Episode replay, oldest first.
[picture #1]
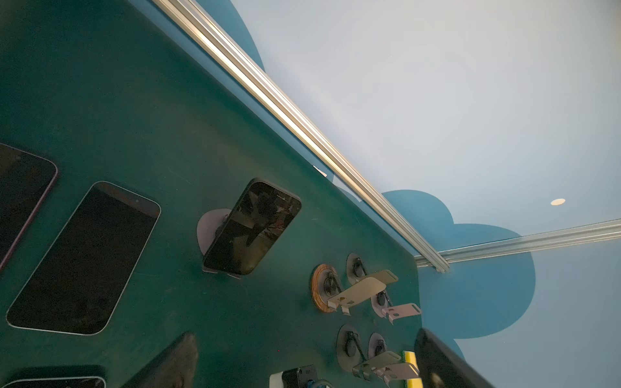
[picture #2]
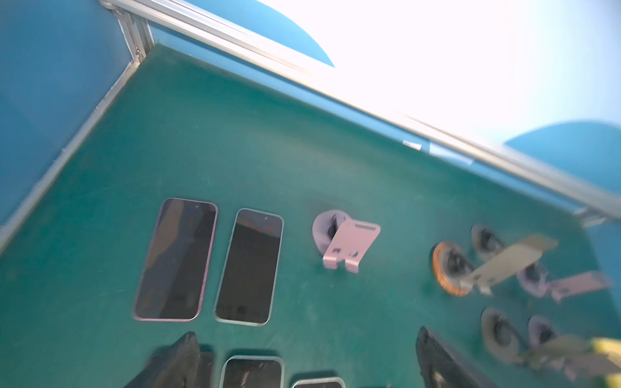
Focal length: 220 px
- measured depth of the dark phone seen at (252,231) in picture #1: 268 mm
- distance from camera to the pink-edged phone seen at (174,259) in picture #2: 280 mm
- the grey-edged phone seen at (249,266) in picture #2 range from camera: 303 mm
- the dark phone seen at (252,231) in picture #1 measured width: 68 mm
